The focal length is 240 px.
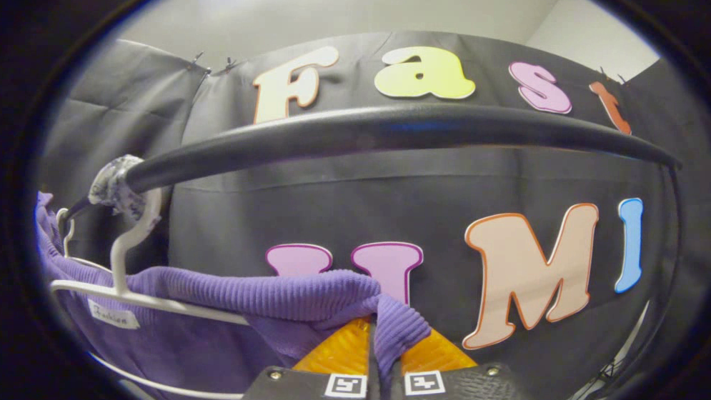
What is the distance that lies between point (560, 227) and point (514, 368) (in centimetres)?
36.8

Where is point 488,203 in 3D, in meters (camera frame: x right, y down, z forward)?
(0.233, 0.003, 0.356)

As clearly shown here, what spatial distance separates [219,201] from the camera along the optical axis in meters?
0.456

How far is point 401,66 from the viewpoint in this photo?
0.471 meters

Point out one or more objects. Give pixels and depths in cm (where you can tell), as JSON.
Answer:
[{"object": "black rail", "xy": [386, 128]}, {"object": "purple garment", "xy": [265, 297], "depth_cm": 11.1}, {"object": "white hanger", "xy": [119, 263]}]

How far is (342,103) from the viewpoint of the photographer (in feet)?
1.535

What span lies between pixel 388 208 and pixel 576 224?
1.311 ft

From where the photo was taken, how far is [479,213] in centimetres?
35.5

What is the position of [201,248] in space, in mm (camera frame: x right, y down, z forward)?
(-352, 113, 422)

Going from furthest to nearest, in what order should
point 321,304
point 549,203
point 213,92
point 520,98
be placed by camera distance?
point 213,92 > point 520,98 > point 549,203 > point 321,304

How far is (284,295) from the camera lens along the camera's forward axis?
113 mm

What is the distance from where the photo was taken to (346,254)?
39.8 centimetres

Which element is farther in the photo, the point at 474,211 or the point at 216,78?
the point at 216,78

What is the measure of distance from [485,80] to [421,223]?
0.442m

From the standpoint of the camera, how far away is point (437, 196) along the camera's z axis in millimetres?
378

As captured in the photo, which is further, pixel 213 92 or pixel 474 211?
pixel 213 92

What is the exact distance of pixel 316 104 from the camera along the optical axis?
1.574ft

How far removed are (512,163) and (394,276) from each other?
33.3 cm
